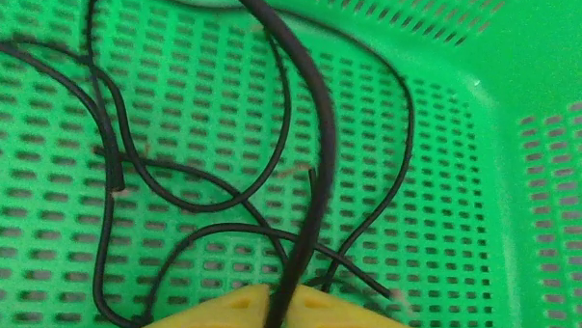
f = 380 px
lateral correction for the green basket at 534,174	right
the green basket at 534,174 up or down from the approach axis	down
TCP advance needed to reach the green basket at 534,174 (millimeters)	108
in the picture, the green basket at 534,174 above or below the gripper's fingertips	above
